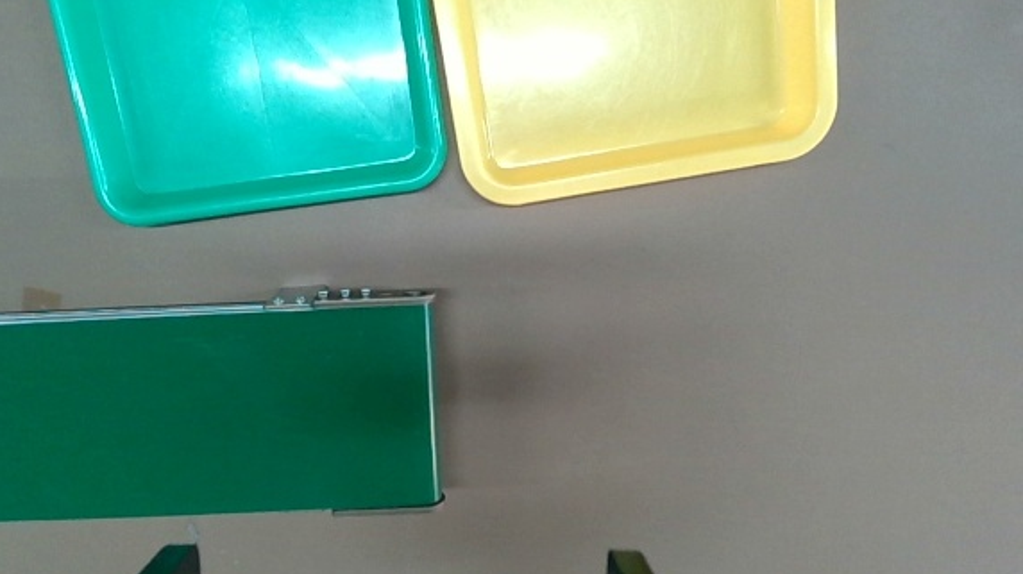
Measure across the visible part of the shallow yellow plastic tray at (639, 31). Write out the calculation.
Physical size ~ 26.5 cm
Edges: (442, 44), (834, 35)
Size in the image = sqrt((834 - 442)**2 + (44 - 35)**2) = 392 px
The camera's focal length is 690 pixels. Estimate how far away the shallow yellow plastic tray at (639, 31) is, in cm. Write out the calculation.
Depth = focal length * physical size / size in the image = 690 * 26.5 / 392 = 46.6 cm
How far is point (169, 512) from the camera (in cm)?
49.6
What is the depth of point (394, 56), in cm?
49.0
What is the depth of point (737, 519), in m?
0.58
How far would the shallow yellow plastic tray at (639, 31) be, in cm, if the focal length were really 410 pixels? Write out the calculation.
Depth = focal length * physical size / size in the image = 410 * 26.5 / 392 = 27.7 cm
